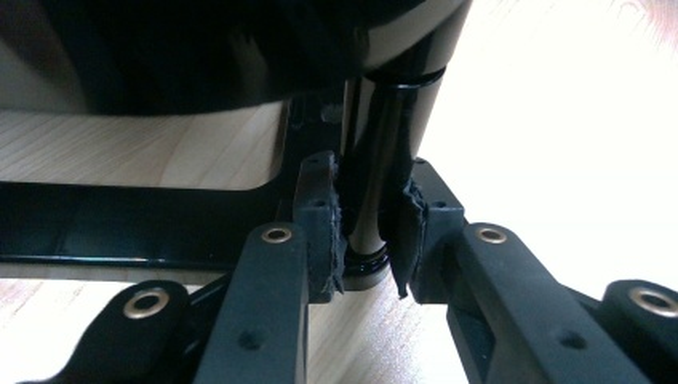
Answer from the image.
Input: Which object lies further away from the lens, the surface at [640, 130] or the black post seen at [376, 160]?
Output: surface at [640, 130]
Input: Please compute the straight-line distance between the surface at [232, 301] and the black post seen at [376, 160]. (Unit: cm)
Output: 4.1
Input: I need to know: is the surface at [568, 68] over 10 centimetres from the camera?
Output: Yes.
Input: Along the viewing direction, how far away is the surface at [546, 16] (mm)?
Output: 209
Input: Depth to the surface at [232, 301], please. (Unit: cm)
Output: 5.7
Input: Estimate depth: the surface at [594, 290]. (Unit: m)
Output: 0.113
